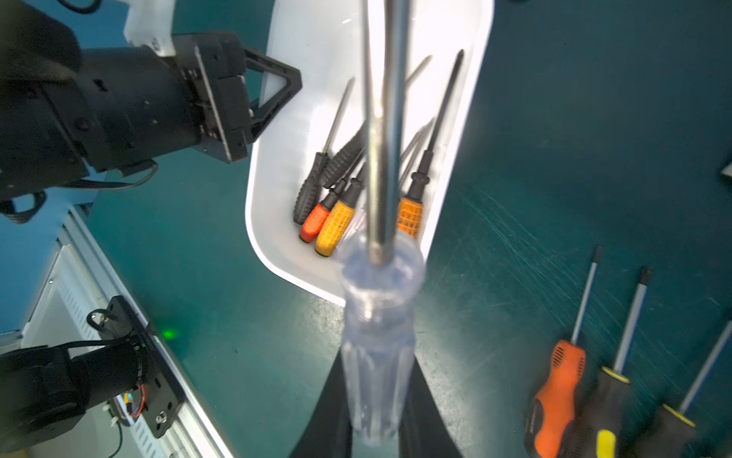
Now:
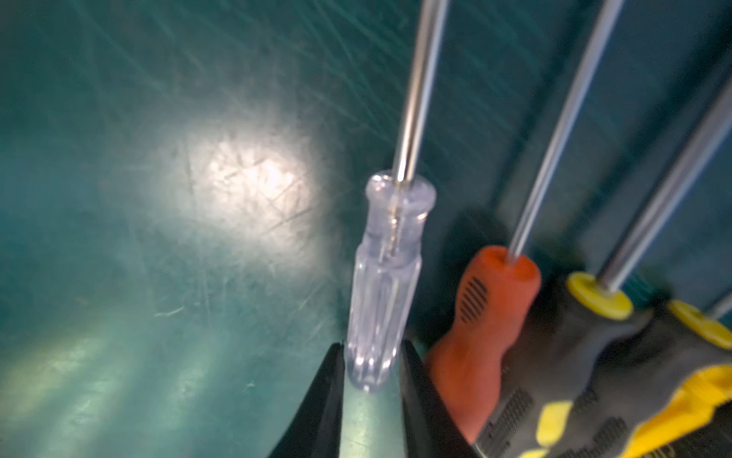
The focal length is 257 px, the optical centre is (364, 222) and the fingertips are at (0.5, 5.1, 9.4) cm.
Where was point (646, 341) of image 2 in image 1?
[656, 421]
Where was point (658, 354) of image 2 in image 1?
[660, 427]
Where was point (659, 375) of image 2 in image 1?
[663, 438]
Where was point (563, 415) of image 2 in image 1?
[611, 444]
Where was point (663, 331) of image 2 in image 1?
[662, 416]
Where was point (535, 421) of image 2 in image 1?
[594, 442]
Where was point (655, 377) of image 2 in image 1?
[661, 439]
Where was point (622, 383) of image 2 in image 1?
[647, 445]
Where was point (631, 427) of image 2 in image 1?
out of view
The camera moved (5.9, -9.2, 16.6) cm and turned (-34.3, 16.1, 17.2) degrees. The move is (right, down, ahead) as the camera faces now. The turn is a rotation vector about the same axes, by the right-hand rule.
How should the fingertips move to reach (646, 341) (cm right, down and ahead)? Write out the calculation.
In image 1: (656, 421)
Lens distortion: small, but non-square pixels can throw off triangulation
Estimated depth ≈ 7.9 cm
Right of the camera ≈ 8.7 cm
Down from the camera ≈ 3.4 cm
From the fingertips = (right, down, depth) − fingertips = (8.7, 3.4, 7.9) − (0.5, 5.1, 9.4) = (8.2, -1.7, -1.5) cm
If I closed now, would that point be between the fingertips? no
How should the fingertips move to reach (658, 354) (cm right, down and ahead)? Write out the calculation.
In image 1: (660, 427)
Lens distortion: small, but non-square pixels can throw off triangulation
Estimated depth ≈ 7.6 cm
Right of the camera ≈ 8.8 cm
Down from the camera ≈ 3.7 cm
From the fingertips = (right, down, depth) − fingertips = (8.8, 3.7, 7.6) − (0.5, 5.1, 9.4) = (8.3, -1.4, -1.8) cm
If I closed now, would that point be between the fingertips? no
